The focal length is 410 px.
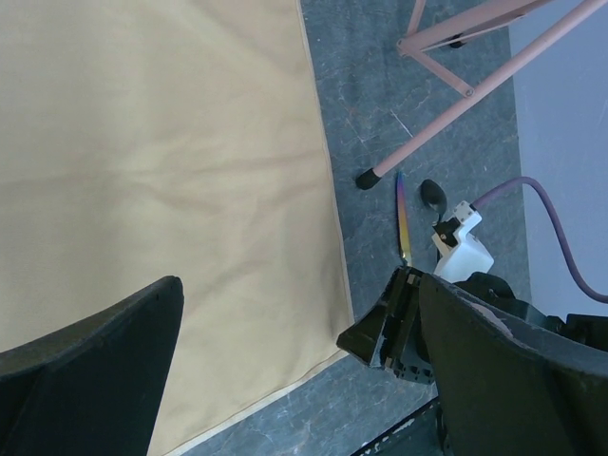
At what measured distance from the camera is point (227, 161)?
38.5 cm

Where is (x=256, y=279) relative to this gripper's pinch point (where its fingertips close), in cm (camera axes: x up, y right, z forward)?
(-3.1, -4.4, 25.3)

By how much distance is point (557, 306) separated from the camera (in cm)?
80.8

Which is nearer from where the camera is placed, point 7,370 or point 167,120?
point 7,370

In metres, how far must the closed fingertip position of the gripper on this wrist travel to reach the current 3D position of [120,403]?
0.071

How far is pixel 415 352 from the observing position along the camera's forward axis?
370 millimetres

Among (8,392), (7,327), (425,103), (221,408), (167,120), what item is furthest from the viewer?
(425,103)

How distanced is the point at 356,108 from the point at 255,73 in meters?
0.147

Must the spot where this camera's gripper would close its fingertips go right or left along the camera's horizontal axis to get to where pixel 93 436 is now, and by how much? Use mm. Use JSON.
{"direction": "left", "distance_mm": 42}

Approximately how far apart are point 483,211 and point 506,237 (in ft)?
0.331

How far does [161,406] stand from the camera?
1.111ft

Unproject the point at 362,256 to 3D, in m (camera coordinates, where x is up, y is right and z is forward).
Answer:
(-0.034, 0.071, 0.500)

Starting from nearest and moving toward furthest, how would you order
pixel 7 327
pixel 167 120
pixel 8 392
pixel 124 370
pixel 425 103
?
pixel 8 392
pixel 124 370
pixel 7 327
pixel 167 120
pixel 425 103

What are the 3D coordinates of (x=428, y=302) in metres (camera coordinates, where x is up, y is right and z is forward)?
(-0.024, 0.041, 0.133)

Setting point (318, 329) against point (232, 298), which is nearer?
point (232, 298)

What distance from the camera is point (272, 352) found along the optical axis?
1.348ft

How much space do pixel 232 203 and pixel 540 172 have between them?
68.8 cm

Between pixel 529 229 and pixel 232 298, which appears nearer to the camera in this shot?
pixel 232 298

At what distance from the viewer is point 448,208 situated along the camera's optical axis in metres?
0.628

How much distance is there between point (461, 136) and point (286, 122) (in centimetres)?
35.8

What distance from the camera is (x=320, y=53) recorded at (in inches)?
18.36

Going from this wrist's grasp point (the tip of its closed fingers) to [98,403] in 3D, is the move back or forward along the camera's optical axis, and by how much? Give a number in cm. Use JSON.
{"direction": "back", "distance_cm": 6.3}

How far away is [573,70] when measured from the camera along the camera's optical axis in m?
0.752

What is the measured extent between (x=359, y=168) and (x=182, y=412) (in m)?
0.325

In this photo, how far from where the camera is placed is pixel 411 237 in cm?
56.6

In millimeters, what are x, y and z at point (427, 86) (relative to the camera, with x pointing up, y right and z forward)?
(208, 182, 603)

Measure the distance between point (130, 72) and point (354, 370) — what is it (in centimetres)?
39.0
